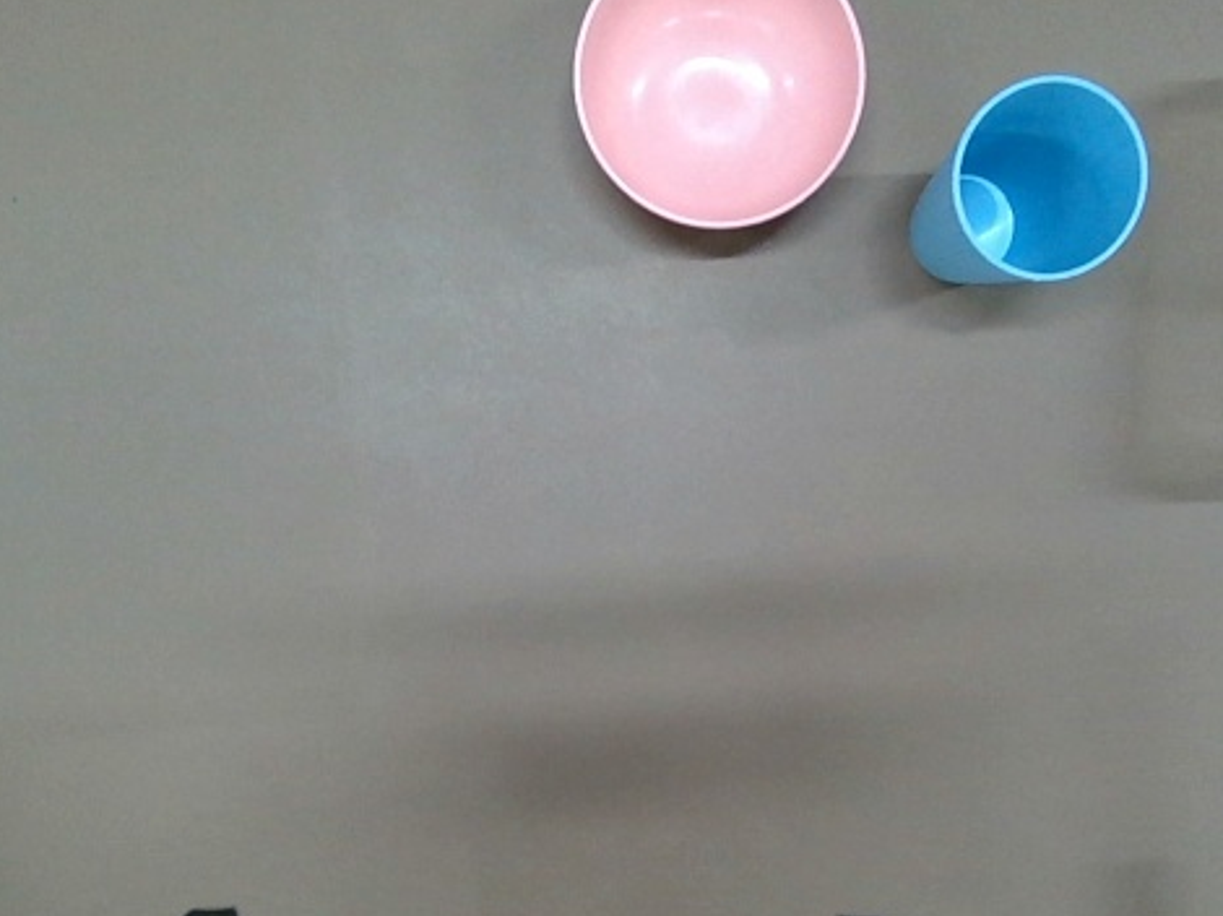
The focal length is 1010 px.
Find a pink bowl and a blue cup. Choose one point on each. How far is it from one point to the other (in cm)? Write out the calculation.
Pink bowl: pixel (719, 71), depth ≈ 50.5 cm
Blue cup: pixel (1036, 196), depth ≈ 49.9 cm
Difference across the image ≈ 17.0 cm
Depth difference = 50.5 - 49.9 = 0.6 cm
Straight-line distance = √(difference across the image² + depth difference²) = √(17.0² + 0.6²) = 17.0 cm
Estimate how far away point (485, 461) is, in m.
0.542
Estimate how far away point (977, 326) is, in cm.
53.7
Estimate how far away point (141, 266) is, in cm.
52.6
